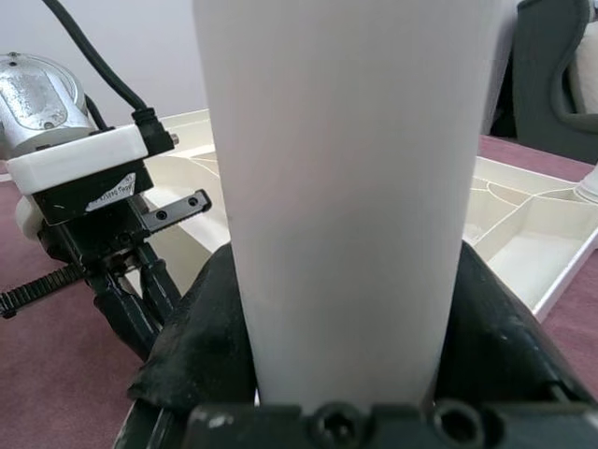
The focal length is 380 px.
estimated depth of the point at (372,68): 5.4 centimeters
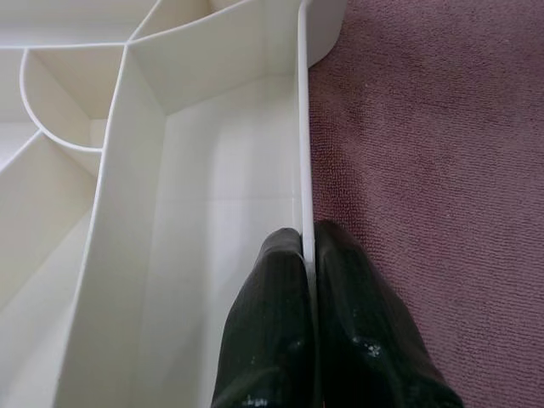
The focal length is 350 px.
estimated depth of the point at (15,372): 11.9 centimeters
